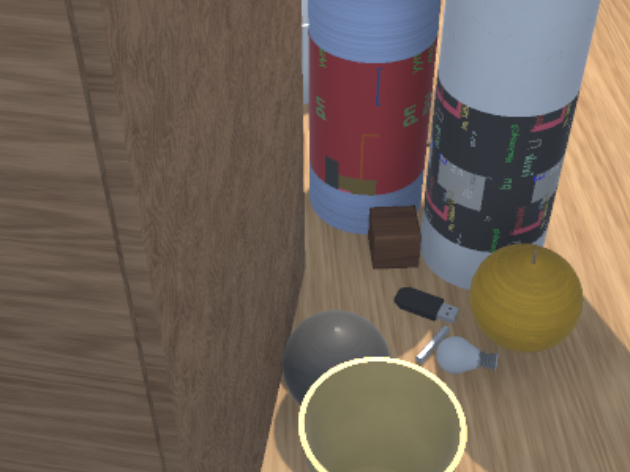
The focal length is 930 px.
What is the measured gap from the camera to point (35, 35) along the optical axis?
0.218m

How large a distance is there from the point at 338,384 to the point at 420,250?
0.674 ft

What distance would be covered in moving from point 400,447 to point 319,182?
22.5 cm

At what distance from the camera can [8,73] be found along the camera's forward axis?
227 mm

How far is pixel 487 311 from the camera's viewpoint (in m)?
0.597

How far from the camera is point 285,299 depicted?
0.589 meters

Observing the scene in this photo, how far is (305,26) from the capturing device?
755mm

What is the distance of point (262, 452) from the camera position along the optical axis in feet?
1.846

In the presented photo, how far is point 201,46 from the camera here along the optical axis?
31.1 cm

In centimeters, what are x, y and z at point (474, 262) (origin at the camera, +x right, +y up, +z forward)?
(11.0, -1.8, 64.7)

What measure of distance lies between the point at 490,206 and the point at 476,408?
129 mm

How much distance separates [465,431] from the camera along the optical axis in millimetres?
480

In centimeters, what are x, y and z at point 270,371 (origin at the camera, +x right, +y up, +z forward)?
(-2.7, -8.1, 56.0)

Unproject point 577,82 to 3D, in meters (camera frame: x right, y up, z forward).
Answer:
(0.156, 0.092, 0.560)

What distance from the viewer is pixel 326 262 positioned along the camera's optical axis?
0.686 m
